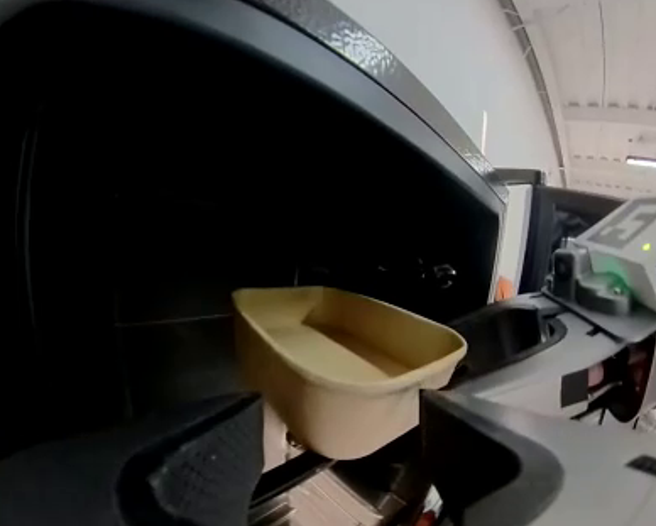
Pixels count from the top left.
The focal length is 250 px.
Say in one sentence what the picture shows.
A close-up view from a gripper shows a tan open tub between its dark jaws, with grey and black equipment around it.
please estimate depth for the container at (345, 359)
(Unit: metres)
0.151 metres
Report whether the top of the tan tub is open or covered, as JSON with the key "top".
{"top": "open"}
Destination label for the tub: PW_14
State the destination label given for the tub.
PW_14
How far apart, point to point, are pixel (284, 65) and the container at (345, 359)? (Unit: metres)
0.148 metres
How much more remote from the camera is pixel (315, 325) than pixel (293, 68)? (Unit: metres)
0.152 metres
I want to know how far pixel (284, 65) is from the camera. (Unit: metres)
0.060 metres
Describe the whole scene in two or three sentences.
A tan, open-topped tub with rounded corners sits between two dark gripper jaws, in front of a large black area with a grey rim. To the right are grey and black equipment surfaces and a pale device with a green light. A white wall and a pale ceiling with a bright light are visible at the upper right.
